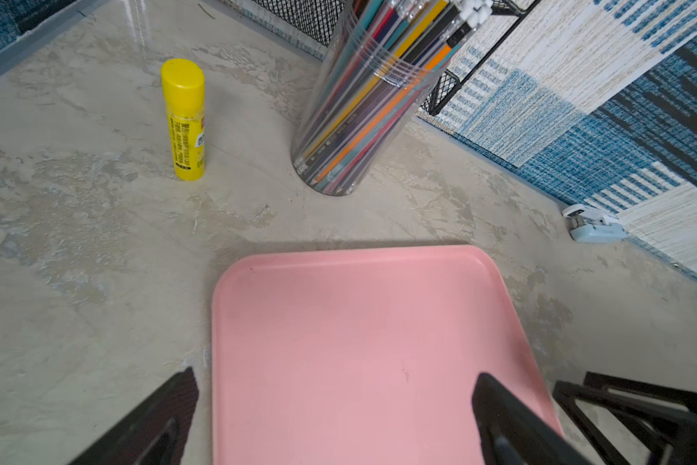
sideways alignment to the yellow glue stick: left: 10.1 centimeters
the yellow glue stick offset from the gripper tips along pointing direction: 14.0 centimeters
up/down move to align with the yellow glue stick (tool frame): up: 6.0 centimeters
